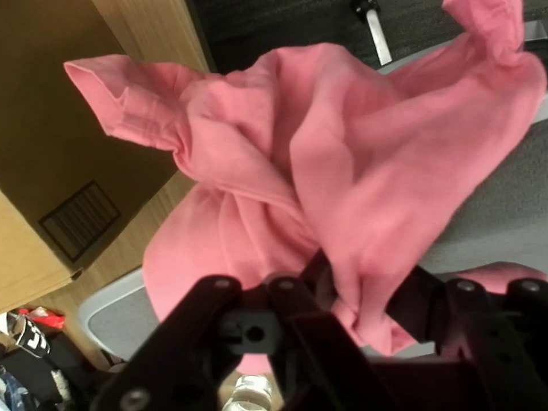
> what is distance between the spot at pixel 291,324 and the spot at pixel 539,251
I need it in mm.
about 116mm
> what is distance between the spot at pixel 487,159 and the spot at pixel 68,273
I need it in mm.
about 273mm
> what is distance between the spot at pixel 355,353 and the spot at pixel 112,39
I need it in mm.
about 479mm
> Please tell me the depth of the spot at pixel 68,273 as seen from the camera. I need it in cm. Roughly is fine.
about 29cm
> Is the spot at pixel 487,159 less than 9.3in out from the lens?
yes
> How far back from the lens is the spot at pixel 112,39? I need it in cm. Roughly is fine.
about 47cm
